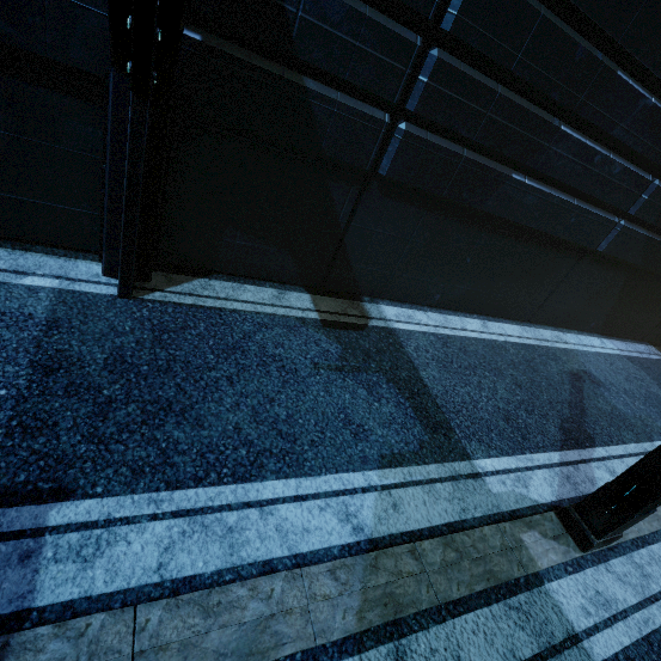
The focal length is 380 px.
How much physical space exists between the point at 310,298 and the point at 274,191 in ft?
6.32

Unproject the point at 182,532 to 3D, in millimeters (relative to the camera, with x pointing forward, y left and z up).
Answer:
(3257, 1227, -1685)

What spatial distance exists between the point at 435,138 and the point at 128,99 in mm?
4027

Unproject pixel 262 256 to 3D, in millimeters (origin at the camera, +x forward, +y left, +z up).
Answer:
(6368, 1105, 1219)

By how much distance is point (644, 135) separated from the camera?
21.7 feet

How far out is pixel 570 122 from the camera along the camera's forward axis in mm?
6287

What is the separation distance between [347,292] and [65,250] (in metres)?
4.50

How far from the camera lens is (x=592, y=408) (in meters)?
7.55

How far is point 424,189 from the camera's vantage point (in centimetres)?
613

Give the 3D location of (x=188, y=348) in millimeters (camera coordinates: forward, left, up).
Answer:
(4883, 1764, -225)

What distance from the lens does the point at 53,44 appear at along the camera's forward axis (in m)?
3.94

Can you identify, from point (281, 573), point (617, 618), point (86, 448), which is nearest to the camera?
point (281, 573)

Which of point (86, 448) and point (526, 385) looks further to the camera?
point (526, 385)

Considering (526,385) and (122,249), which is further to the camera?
(526,385)

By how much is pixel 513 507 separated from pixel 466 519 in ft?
2.79

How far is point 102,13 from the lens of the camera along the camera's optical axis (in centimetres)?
388

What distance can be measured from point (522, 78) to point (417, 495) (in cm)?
590

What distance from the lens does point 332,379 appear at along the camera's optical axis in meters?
5.40

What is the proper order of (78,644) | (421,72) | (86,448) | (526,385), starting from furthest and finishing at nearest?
(526,385)
(421,72)
(86,448)
(78,644)

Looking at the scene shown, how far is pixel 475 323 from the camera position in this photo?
8630 mm

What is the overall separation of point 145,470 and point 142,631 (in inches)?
48.7

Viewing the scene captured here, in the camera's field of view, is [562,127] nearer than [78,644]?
No

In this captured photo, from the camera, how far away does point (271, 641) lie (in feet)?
9.43
